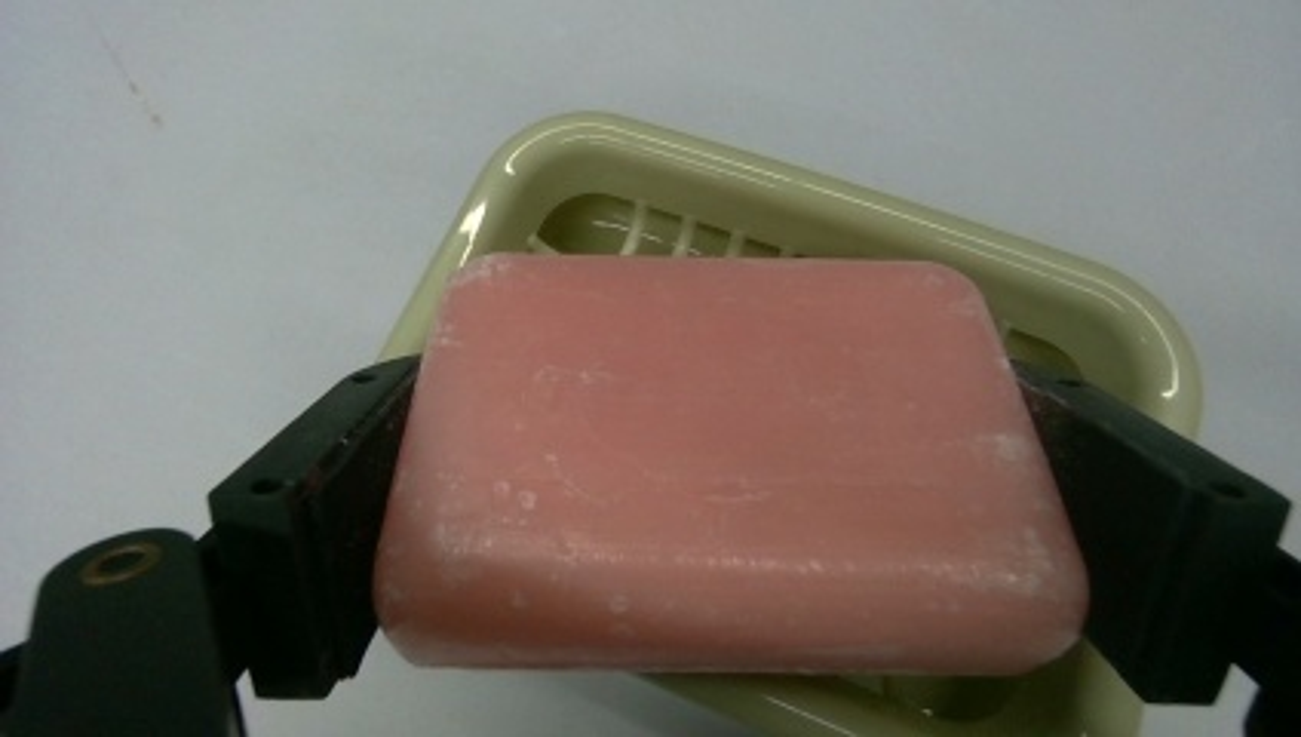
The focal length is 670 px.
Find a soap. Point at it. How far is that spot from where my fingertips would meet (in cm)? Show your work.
Where the fingertips would meet: at (702, 407), depth ≈ 11.2 cm
Soap: at (725, 477), depth ≈ 7.0 cm
Ahead = object depth - fingertip depth = 7.0 - 11.2 = -4.2 cm
Right of the fingertips ≈ -0.1 cm
Down from the fingertips ≈ 0.5 cm
Total distance = √(ahead² + right² + down²) = √((-4.2)² + (-0.1)² + 0.5²) = 4.2 cm
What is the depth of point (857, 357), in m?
0.078
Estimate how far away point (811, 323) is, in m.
0.081
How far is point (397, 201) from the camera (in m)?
0.159
